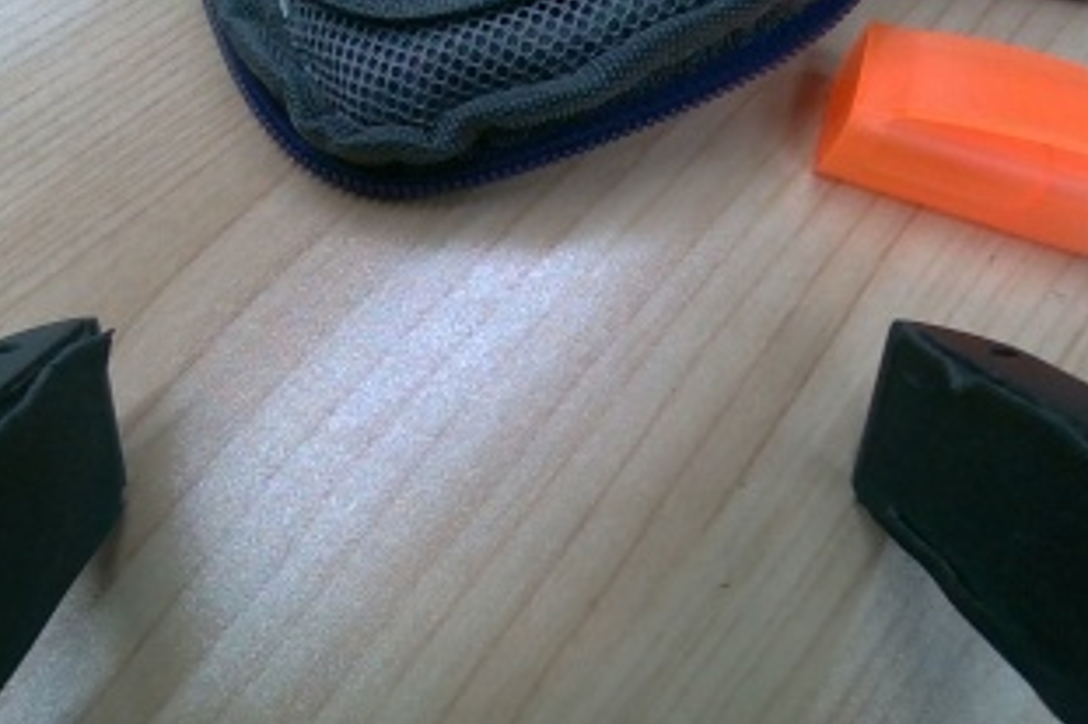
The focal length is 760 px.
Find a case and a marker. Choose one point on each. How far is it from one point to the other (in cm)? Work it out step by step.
Case: at (523, 36), depth ≈ 10.1 cm
Marker: at (1005, 141), depth ≈ 10.1 cm
Difference in the image plane ≈ 6.7 cm
Depth difference = 10.1 − 10.1 = 0.0 cm
Distance = √(difference in the image plane² + depth difference²) = √(6.7² + 0.0²) = 6.7 cm
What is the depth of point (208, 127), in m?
0.118
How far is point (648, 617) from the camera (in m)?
0.091
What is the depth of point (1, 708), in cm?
8.6
